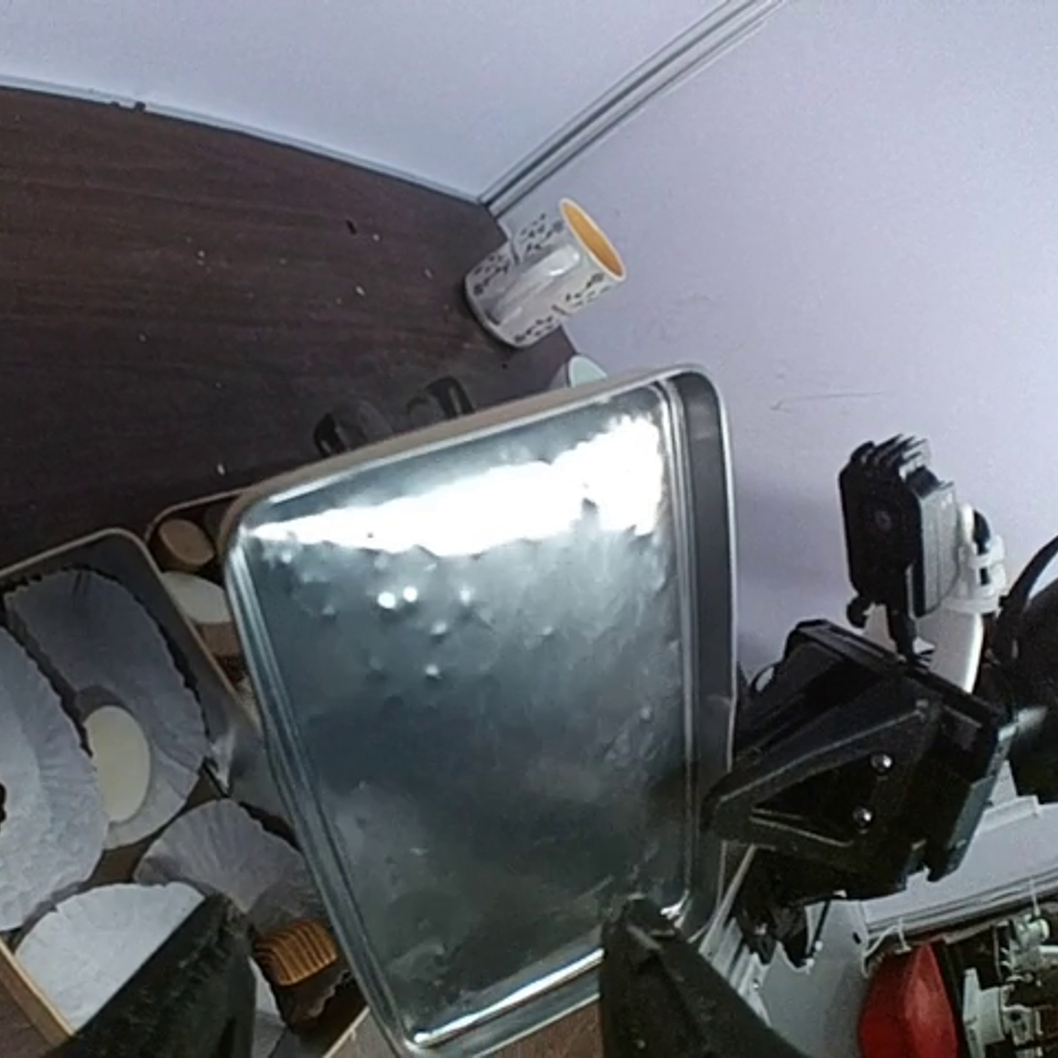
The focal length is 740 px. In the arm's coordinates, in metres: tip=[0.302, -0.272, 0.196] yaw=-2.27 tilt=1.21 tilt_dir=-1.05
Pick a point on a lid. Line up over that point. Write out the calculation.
Lid: at (490, 706)
Spot straight below the gripper: (63, 959)
Gap right in the picture ≈ 0.039 m
Gap up in the picture ≈ 0.058 m
Picture right, in the arm's axes = (cos(yaw), sin(yaw)) = (cos(-2.27), sin(-2.27)) = (-0.644, -0.765)
Picture up, in the arm's axes = (-sin(yaw), cos(yaw)) = (0.765, -0.644)
Move = gap right × picture right + gap up × picture up = 0.039 × (-0.644, -0.765) + 0.058 × (0.765, -0.644) = (0.019, -0.067) m
Target = tip + move = (0.302, -0.272) + (0.019, -0.067) = (0.321, -0.339) m
Length of the move = √(0.019² + (-0.067)²) = 0.070 m
Already lined up (within 0.02 m)? 0.070 ≥ 0.02, so no
